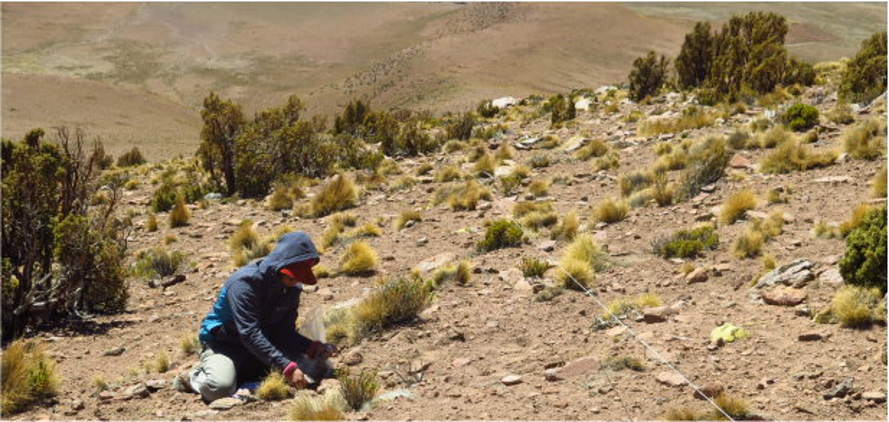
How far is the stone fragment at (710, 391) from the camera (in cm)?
407.0
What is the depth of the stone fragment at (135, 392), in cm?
498.0
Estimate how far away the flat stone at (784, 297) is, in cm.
553.9
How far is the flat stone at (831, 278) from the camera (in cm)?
575.0
